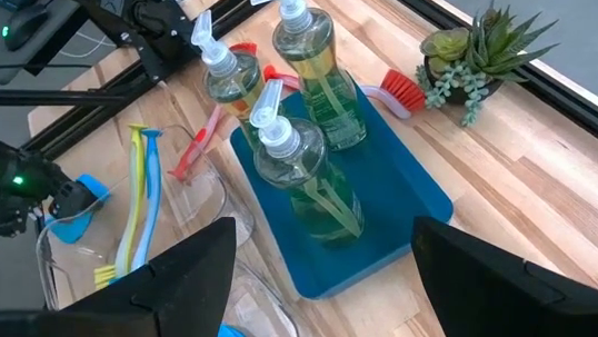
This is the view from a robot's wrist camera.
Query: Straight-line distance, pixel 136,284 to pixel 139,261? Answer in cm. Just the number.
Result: 46.0
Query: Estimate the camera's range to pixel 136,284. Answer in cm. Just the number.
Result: 6.4
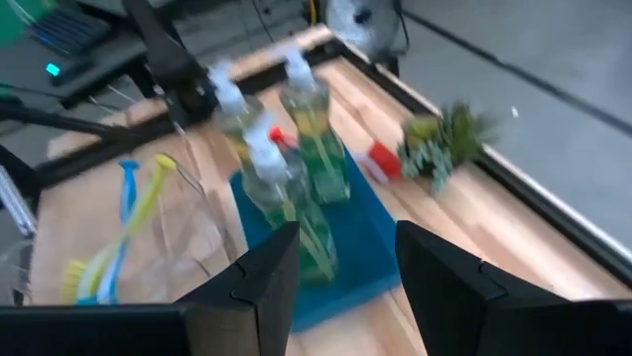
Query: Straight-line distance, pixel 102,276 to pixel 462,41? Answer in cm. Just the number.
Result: 247.9
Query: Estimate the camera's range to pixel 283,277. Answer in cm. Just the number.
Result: 7.8
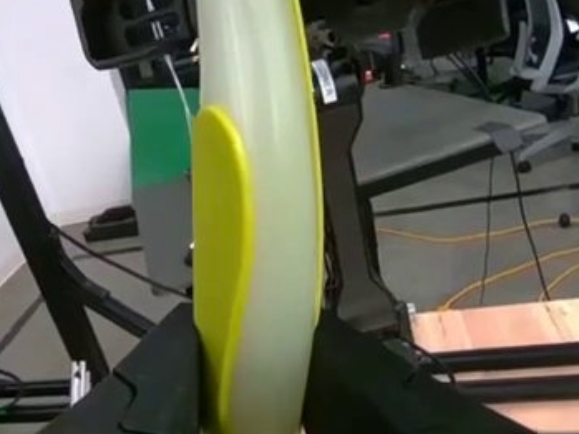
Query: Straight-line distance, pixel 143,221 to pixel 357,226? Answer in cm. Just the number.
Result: 76.9
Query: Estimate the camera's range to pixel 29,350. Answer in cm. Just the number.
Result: 244.4
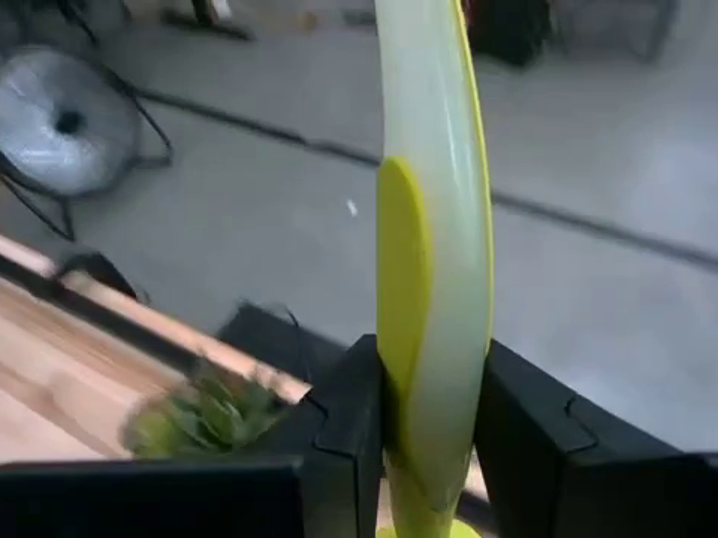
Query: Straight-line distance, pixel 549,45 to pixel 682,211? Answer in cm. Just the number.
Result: 134.5
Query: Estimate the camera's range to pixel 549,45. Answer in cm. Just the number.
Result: 259.5
